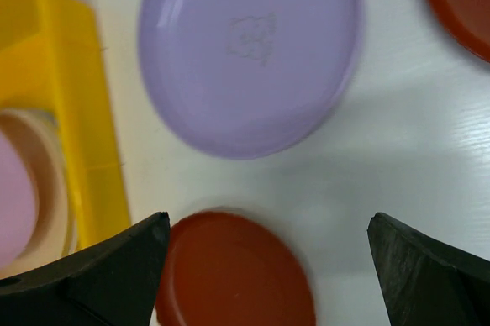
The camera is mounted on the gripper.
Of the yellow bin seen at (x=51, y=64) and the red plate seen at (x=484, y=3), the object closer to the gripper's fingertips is the red plate.
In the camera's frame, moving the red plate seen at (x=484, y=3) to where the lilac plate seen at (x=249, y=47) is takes 15.4 centimetres left, 0.2 centimetres down and 7.0 centimetres forward.
